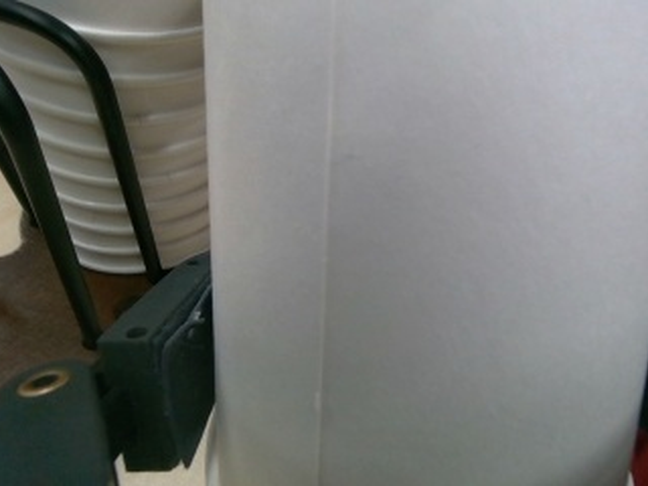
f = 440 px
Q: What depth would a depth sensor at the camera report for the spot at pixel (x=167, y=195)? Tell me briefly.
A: 7.2 inches or so.
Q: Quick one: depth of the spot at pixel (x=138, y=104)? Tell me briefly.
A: 5.8 inches, roughly.
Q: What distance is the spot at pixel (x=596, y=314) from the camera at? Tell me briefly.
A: Depth: 2.1 inches.
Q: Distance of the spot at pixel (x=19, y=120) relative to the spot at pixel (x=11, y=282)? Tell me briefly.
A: Roughly 4.5 inches.
